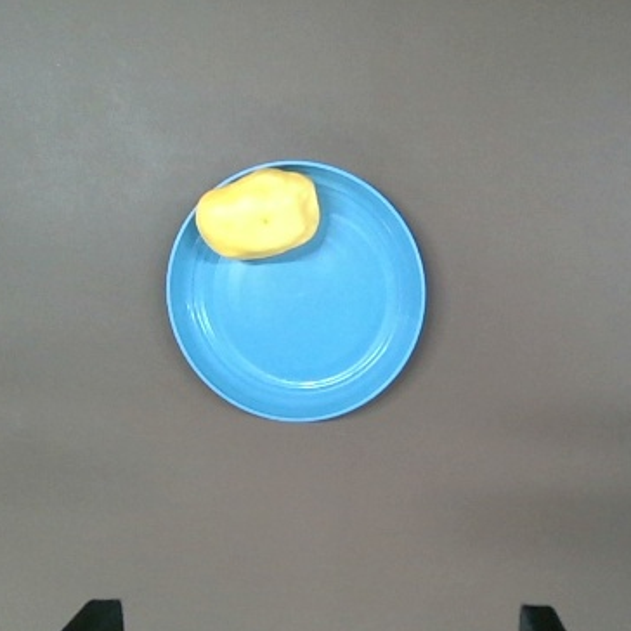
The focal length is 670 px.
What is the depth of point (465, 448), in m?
0.551
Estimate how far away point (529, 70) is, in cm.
50.1
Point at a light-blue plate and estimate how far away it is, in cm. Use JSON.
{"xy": [300, 335], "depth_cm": 53.6}
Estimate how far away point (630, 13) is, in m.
0.491
